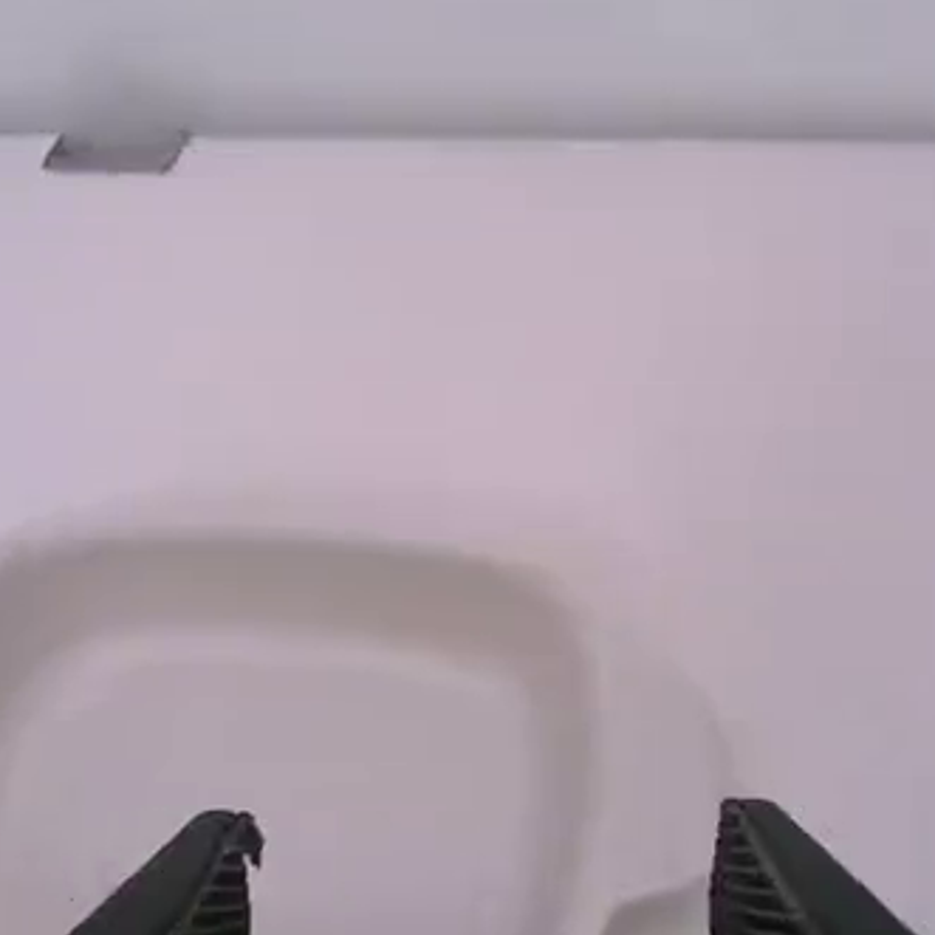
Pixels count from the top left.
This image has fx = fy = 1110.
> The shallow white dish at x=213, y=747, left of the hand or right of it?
left
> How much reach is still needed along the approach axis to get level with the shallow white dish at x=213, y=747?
~7 inches
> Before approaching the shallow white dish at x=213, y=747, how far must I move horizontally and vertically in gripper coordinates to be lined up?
left by 3 inches, down by 5 inches
